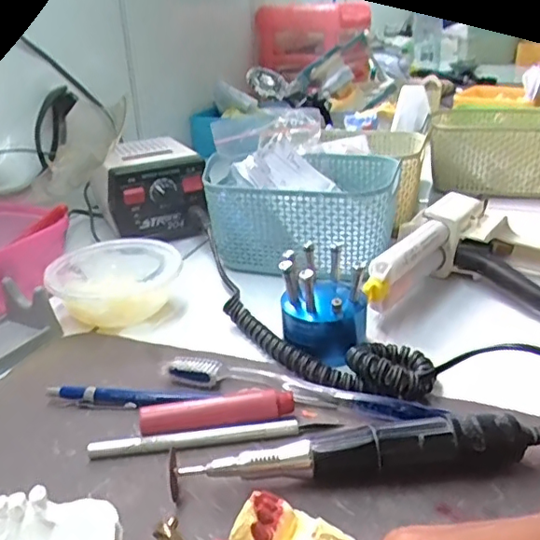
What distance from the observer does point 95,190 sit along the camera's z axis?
65.2 cm

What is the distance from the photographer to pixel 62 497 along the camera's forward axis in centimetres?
29.7

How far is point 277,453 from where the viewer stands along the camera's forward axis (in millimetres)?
287

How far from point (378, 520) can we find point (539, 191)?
496 millimetres

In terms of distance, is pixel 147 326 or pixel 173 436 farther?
pixel 147 326

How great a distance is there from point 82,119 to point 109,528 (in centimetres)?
52.5

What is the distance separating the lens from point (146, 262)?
49.6cm

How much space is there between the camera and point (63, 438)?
334mm

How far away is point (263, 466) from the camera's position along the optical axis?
0.936 ft

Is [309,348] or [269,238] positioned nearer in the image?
[309,348]

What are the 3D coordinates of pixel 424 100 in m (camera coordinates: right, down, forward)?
(0.174, -0.191, 0.650)

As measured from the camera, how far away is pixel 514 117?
2.358 feet

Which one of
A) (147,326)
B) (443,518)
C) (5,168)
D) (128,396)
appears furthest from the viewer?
(5,168)

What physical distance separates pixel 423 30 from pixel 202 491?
1782 mm

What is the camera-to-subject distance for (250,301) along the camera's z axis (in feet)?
1.751

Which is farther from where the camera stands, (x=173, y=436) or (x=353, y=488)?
(x=173, y=436)

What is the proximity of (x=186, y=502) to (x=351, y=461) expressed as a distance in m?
0.084

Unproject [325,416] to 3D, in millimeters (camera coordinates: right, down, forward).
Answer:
(33, 86, 341)

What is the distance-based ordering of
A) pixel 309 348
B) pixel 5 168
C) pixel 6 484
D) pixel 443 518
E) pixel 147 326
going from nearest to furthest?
1. pixel 443 518
2. pixel 6 484
3. pixel 309 348
4. pixel 147 326
5. pixel 5 168

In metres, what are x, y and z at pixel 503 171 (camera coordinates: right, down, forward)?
(0.257, -0.109, 0.640)

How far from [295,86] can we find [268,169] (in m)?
0.289

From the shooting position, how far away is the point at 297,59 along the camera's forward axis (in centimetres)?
107.1

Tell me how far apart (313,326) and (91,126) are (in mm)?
423
